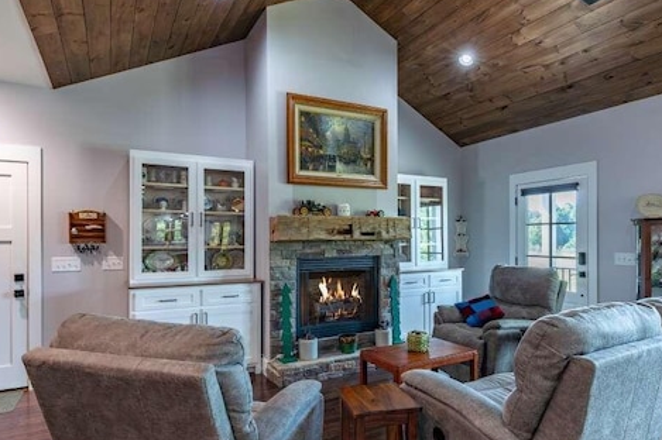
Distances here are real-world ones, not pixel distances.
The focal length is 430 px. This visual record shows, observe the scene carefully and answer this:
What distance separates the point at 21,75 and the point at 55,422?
334 centimetres

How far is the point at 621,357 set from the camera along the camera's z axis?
5.15ft

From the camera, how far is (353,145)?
4707 millimetres

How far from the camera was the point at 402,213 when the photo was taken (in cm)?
565

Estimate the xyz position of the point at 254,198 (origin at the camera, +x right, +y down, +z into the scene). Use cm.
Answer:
(-80, -23, 457)

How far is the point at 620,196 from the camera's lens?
464 cm

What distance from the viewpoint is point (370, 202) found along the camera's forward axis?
15.7 feet

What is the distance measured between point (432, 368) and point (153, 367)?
2406 millimetres

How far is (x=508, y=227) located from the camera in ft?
19.1

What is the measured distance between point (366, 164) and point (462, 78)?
5.25ft

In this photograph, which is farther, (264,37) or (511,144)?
(511,144)

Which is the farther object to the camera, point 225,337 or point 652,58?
point 652,58

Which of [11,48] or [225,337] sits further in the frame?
[11,48]

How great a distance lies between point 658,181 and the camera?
433 centimetres

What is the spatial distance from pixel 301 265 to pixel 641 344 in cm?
311

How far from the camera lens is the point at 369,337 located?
4.64 meters

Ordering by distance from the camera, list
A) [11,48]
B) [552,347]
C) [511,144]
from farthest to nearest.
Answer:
[511,144] > [11,48] > [552,347]

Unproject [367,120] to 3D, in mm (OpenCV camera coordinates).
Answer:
(404, -1087, 4796)

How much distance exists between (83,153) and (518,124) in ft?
16.3

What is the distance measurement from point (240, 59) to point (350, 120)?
1410mm

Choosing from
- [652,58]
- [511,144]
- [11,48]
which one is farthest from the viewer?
[511,144]

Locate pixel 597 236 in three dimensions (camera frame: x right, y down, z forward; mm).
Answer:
(2994, 185, 4846)

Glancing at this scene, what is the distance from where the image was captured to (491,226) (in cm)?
608
